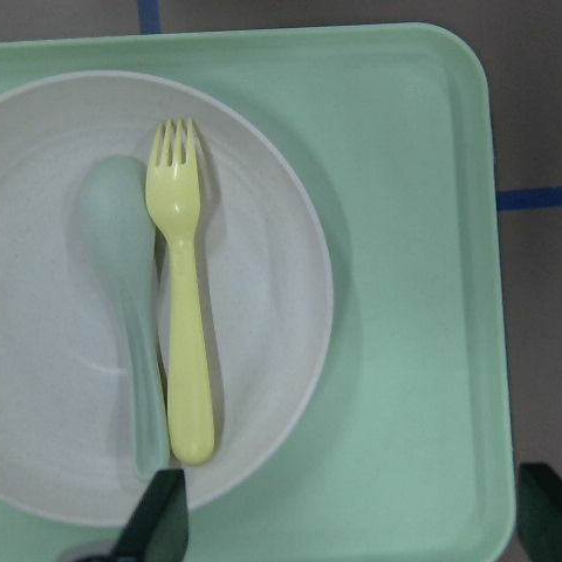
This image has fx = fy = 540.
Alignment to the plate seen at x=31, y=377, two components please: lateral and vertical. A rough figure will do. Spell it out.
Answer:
one hundred forty-four millimetres to the left / two millimetres up
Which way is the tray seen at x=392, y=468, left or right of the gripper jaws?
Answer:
right
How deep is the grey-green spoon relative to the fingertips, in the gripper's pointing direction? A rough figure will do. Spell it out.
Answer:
ninety-five millimetres
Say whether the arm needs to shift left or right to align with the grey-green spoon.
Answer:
left
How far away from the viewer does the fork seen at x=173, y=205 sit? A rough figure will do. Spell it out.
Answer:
two hundred forty-five millimetres
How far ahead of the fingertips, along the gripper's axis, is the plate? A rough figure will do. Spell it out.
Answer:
ninety-seven millimetres
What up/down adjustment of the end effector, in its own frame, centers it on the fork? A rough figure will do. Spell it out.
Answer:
eighty-three millimetres up
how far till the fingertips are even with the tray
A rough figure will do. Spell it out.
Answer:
ninety-eight millimetres
